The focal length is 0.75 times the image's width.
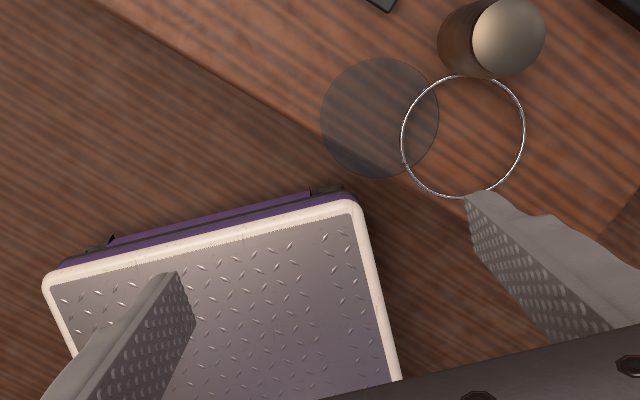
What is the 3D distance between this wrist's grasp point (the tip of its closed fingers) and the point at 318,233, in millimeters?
547

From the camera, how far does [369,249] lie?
2.442ft

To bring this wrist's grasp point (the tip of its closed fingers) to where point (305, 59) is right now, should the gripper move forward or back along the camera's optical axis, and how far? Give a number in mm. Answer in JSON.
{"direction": "forward", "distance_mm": 444}

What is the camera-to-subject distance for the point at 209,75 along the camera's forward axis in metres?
0.84

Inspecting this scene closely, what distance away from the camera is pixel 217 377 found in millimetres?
799

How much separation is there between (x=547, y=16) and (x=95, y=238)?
84.3 cm

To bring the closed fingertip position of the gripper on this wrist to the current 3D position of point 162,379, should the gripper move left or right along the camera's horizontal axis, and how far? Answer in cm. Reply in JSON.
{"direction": "left", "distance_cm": 5.1}

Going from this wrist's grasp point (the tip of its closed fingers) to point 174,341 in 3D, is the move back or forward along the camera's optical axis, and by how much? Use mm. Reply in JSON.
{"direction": "back", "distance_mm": 19}

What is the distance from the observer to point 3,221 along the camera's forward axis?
911 mm

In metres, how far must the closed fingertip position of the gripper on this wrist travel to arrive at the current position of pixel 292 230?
0.55

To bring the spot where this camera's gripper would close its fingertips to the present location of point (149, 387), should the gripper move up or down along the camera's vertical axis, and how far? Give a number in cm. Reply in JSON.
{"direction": "down", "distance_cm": 3.1}

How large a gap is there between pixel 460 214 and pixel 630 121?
0.26m

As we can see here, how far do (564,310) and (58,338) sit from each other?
1088 millimetres

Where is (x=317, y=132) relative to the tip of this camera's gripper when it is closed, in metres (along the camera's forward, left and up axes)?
(0.473, 0.005, 0.115)

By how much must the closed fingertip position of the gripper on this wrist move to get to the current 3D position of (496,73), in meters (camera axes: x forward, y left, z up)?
(0.334, -0.188, 0.159)

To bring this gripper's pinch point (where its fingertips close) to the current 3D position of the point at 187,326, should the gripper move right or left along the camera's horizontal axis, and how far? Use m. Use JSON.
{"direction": "left", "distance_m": 0.051}

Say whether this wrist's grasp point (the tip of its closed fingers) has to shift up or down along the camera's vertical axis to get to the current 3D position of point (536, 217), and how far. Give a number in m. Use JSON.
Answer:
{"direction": "up", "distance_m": 0.018}

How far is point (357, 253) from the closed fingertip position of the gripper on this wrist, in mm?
563

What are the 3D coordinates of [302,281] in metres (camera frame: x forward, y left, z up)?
(0.752, 0.027, -0.127)

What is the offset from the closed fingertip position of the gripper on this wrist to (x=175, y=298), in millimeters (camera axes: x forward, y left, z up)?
(-9, 54, -12)
